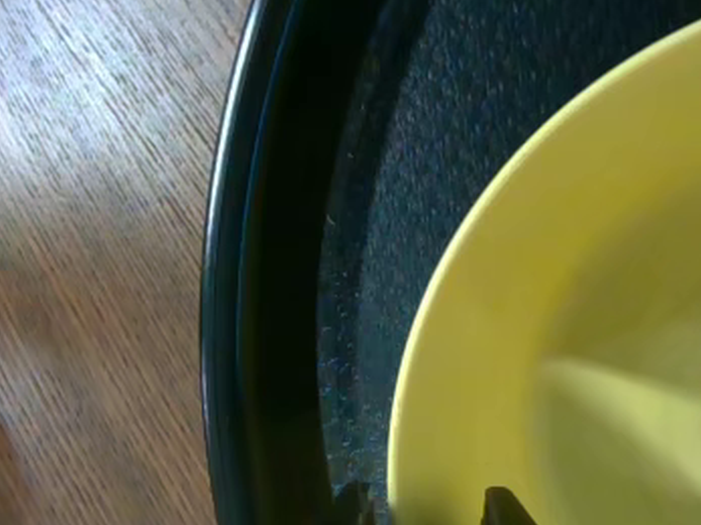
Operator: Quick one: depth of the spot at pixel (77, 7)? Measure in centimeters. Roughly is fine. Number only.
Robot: 17
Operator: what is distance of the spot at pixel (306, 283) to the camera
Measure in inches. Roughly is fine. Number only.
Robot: 5
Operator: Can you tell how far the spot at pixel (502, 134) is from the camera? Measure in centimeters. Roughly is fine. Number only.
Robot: 13
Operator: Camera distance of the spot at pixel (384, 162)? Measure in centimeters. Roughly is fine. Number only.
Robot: 14
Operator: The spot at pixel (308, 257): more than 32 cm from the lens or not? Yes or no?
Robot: No.
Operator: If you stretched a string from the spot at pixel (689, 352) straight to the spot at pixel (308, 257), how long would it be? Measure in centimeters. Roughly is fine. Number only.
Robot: 7
